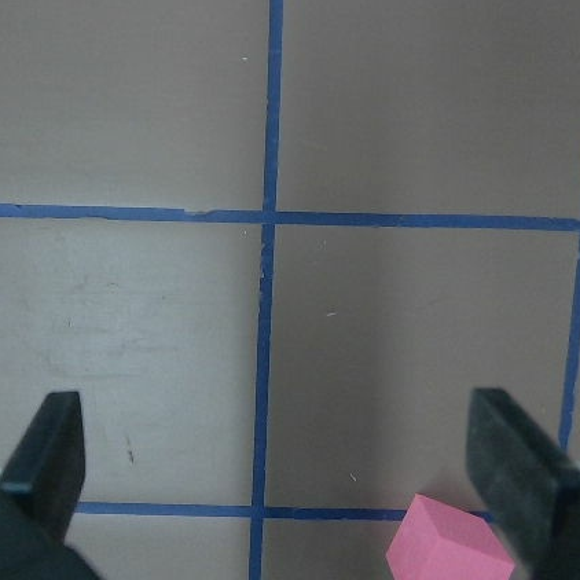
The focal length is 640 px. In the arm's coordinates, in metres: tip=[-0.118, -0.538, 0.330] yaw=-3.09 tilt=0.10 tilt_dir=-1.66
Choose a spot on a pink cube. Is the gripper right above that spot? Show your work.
Pink cube: at (441, 542)
Spot straight below the gripper: (248, 250)
Gap right in the picture ≈ 0.132 m
Gap up in the picture ≈ -0.200 m
Picture right, in the arm's axes = (cos(yaw), sin(yaw)) = (cos(-3.09), sin(-3.09)) = (-0.999, -0.052)
Picture up, in the arm's axes = (-sin(yaw), cos(yaw)) = (0.052, -0.999)
Move = gap right · picture right + gap up · picture up = 0.132 · (-0.999, -0.052) + (-0.200) · (0.052, -0.999) = (-0.142, 0.193) m
Goal = tip + move = (-0.118, -0.538) + (-0.142, 0.193) = (-0.260, -0.345) m
Distance to move = √((-0.142)² + 0.193²) = 0.240 m
Lined up (within 0.02 m)? 0.240 ≥ 0.02, so no
